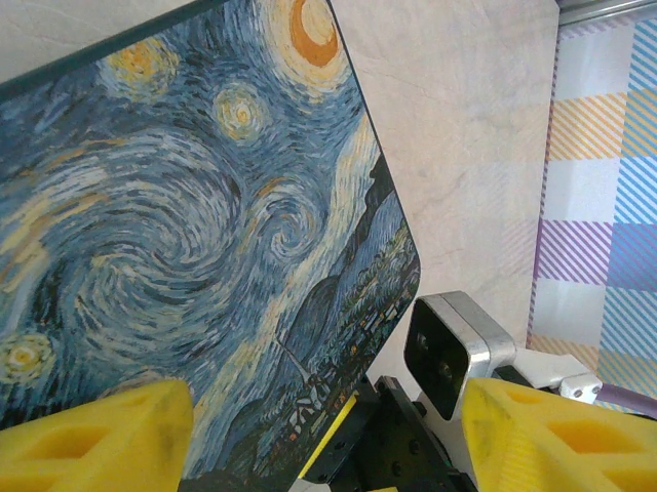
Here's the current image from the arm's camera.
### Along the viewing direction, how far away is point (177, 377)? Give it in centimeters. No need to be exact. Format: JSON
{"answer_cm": 9}

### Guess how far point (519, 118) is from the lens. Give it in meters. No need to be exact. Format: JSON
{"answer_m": 0.45}

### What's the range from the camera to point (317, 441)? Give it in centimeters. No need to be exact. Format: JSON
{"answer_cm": 13}

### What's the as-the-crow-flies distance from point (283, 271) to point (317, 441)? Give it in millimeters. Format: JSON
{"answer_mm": 61}

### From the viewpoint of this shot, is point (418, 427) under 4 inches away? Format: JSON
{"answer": false}

